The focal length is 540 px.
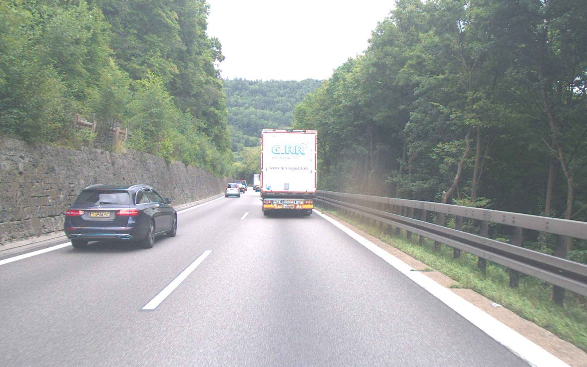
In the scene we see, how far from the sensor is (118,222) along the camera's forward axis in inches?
436

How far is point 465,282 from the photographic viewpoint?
857 cm

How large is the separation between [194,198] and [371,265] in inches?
1429

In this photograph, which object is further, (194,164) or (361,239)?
(194,164)

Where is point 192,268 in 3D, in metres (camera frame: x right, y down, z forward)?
(-1.90, 1.53, 10.29)

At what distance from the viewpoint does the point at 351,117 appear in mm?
45943

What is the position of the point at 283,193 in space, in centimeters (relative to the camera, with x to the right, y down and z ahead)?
(-45, 44, 2417)

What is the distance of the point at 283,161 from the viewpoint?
953 inches

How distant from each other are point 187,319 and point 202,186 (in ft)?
161

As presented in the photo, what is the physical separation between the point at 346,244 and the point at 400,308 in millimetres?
7409

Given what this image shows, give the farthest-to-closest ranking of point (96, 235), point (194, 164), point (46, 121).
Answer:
point (194, 164) → point (46, 121) → point (96, 235)

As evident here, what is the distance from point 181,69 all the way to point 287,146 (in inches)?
1709

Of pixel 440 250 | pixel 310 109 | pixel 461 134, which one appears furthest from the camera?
pixel 310 109

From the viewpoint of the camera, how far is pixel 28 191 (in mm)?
15037

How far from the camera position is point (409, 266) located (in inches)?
415

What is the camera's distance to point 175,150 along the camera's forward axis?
40.4m

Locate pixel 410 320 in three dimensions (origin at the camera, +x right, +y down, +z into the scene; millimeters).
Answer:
(1376, 1535, 6331)

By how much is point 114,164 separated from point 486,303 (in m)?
19.3

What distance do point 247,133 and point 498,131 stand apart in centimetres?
1058

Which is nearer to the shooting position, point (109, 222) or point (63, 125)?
point (109, 222)

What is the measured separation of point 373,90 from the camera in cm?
3268

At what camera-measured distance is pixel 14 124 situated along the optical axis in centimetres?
1449

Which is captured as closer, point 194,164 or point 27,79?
point 27,79
